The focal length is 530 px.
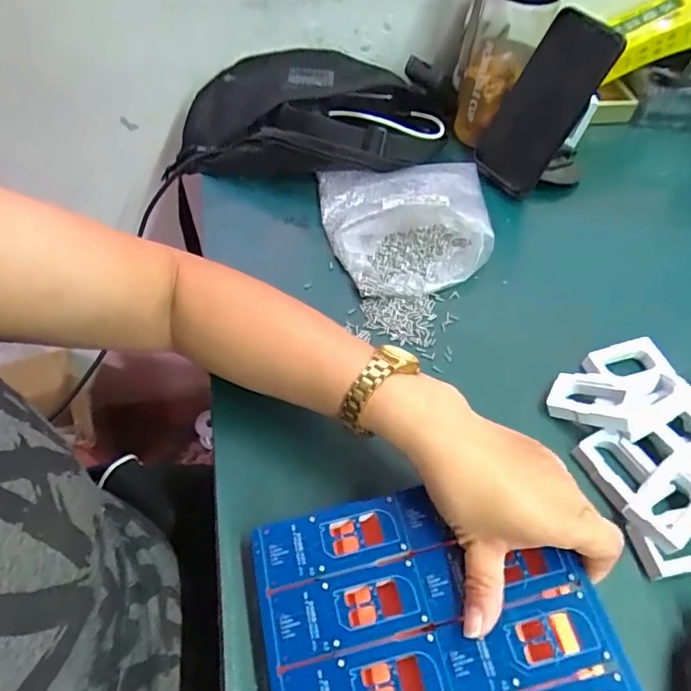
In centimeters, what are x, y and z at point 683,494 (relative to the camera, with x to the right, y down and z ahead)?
(24.0, 10.6, 37.8)

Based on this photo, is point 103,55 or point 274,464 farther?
point 103,55

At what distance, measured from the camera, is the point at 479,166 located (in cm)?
59.3

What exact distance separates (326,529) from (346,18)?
562 millimetres

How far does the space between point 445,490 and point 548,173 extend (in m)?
0.427

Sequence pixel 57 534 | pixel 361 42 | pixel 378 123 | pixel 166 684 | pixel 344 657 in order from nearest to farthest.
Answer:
pixel 57 534, pixel 344 657, pixel 166 684, pixel 378 123, pixel 361 42

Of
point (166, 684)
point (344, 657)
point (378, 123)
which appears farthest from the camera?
point (378, 123)

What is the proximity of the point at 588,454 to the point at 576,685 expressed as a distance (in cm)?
15.9

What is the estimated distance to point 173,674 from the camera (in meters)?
0.366

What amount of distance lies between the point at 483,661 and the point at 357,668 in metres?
0.069

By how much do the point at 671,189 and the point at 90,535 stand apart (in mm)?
713

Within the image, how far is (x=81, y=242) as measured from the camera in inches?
12.24

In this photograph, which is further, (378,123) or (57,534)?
(378,123)

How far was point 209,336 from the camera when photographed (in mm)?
359

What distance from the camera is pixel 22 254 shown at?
0.270 meters

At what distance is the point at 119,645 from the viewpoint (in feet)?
1.036

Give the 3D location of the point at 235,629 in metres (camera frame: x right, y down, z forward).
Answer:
(-0.066, 0.172, 0.322)

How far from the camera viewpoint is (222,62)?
613mm

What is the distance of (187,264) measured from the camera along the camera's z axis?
1.223 feet

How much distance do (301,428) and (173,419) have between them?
95.1 centimetres

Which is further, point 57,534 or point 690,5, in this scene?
point 690,5

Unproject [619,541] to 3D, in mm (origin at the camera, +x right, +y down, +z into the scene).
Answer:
(150, 107, 291)

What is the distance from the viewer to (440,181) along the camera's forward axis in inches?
21.44
